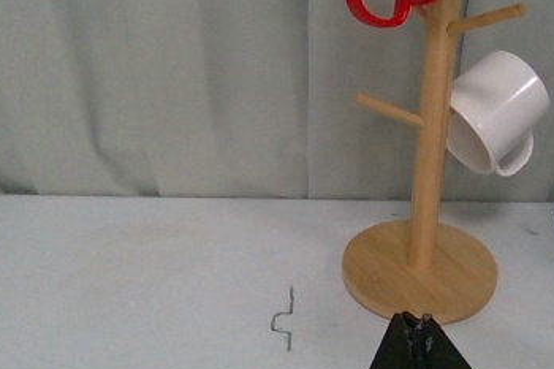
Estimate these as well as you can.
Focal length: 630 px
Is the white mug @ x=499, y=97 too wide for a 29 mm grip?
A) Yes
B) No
A) Yes

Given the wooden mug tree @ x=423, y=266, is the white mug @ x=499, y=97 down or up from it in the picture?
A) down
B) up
B) up

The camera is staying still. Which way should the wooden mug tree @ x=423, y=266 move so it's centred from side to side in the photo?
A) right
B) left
B) left

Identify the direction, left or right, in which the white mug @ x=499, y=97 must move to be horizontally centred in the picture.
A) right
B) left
B) left

